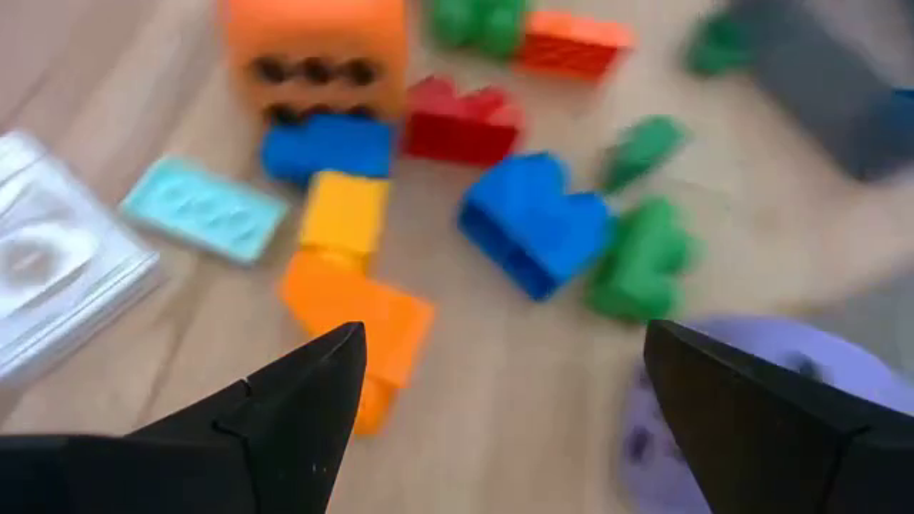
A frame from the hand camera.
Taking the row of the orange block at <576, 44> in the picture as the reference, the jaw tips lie below it.
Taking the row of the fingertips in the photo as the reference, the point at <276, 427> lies below it.
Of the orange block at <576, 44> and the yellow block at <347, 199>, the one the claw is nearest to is the yellow block.
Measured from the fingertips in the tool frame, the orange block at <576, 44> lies 6.2 cm right, 8.0 cm up and 22.2 cm forward.
